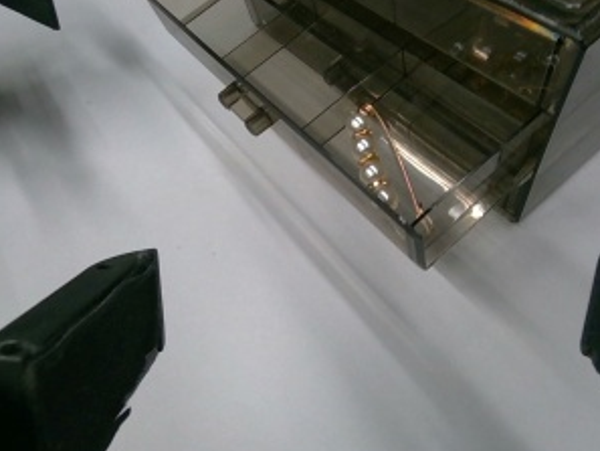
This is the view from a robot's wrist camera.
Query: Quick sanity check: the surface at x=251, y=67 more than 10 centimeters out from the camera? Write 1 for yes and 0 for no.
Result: 1
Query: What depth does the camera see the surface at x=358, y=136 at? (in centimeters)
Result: It's 24.9 centimeters away.
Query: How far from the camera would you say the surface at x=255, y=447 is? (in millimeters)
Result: Roughly 186 millimeters from the viewpoint.
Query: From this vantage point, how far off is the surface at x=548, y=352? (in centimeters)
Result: The camera is 17.4 centimeters from the surface at x=548, y=352.
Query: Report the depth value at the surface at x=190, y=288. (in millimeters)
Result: Roughly 232 millimeters from the viewpoint.
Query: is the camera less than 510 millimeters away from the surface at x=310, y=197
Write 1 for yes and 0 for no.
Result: 1
